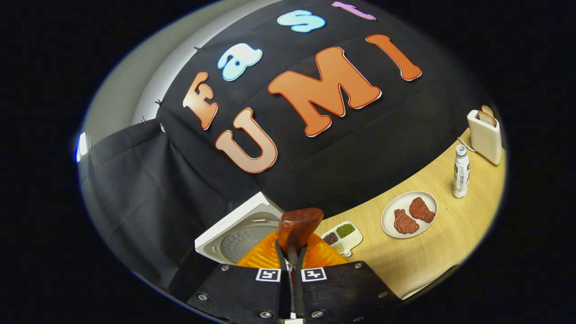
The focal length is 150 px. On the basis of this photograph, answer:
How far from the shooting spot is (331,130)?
1.769 ft

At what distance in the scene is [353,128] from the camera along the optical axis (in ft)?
1.690

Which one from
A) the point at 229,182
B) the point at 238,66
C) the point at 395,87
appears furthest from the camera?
the point at 229,182

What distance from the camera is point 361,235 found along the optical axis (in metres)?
0.398

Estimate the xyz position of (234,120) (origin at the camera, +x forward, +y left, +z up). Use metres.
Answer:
(0.599, 0.249, 0.233)

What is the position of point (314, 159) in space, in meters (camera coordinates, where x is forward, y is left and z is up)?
(0.615, -0.114, 0.026)

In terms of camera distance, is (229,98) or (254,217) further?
(229,98)

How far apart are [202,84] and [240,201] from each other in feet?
2.684

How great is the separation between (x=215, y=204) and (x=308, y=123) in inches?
28.42

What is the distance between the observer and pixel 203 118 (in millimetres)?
627

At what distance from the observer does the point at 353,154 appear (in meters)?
0.566

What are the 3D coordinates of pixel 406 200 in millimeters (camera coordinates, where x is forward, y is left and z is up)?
(375, -429, -146)

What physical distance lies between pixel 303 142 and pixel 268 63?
0.422 metres

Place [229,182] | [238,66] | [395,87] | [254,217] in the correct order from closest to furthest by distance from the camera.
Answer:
[254,217] < [395,87] < [238,66] < [229,182]

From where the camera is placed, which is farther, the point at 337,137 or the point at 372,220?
the point at 337,137

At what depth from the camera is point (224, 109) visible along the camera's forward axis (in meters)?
0.582

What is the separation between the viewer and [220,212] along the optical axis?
29.18 inches

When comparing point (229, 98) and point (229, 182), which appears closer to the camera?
point (229, 98)

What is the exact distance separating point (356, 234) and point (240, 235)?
0.414 metres

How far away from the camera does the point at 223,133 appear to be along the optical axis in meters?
0.648

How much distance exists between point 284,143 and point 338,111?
10.79 inches

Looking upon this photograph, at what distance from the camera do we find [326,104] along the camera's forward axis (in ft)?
1.608

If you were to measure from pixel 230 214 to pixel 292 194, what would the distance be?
53.0cm
